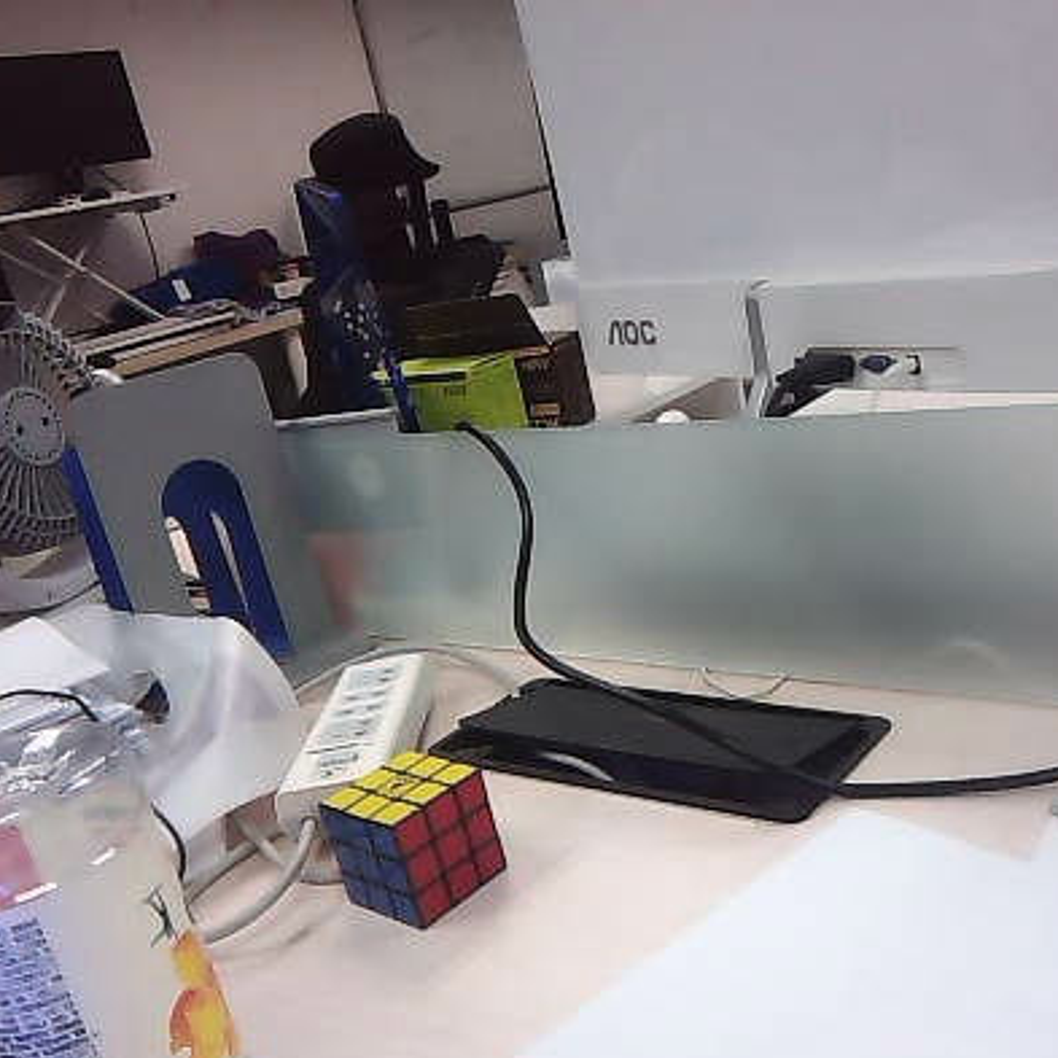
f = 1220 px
(1) To end up at the bottle at <25, 854>, should the colored cube at <415, 841> be nudged left or right?
Solution: left
(2) If the gripper fingers can only open to 0.039 m, is the colored cube at <415, 841> too wide to fit between them?
Solution: yes
(3) Versus the power strip at <372, 714>, is the bottle at <25, 854> closer or farther in camera depth?
Solution: closer
(4) Judging by depth from the camera, is the colored cube at <415, 841> closer or farther than the bottle at <25, 854>?
Solution: farther
